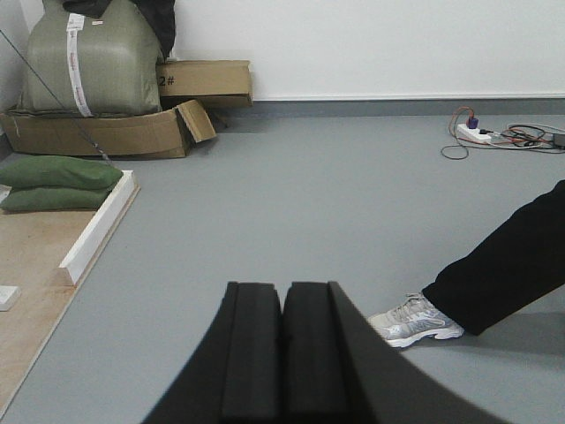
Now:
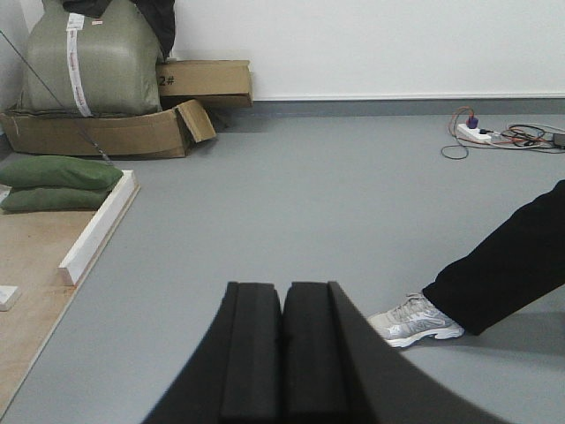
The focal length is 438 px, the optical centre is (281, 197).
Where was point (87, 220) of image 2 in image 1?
[87, 220]
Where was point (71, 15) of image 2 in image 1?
[71, 15]
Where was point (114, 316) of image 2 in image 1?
[114, 316]
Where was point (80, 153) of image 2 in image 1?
[80, 153]
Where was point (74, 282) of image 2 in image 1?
[74, 282]
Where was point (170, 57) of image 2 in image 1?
[170, 58]
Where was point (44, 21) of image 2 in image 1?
[44, 21]
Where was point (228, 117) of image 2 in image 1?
[228, 117]
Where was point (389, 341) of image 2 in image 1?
[389, 341]
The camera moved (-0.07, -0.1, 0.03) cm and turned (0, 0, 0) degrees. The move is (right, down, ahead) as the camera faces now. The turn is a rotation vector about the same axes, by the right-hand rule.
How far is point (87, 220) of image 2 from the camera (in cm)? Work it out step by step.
In image 1: (87, 220)
Lens distortion: small
With the camera's turn undone = (87, 220) rotated by (0, 0, 0) degrees = (87, 220)
Parallax in x = 87 - 87 = 0 px, too small to triangulate
Depth by eye ≈ 174.6 cm
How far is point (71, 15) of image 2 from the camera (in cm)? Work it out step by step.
In image 1: (71, 15)
Lens distortion: small
With the camera's turn undone = (71, 15) rotated by (0, 0, 0) degrees = (71, 15)
Parallax in x = 71 - 71 = 0 px, too small to triangulate
Depth by eye ≈ 208.6 cm
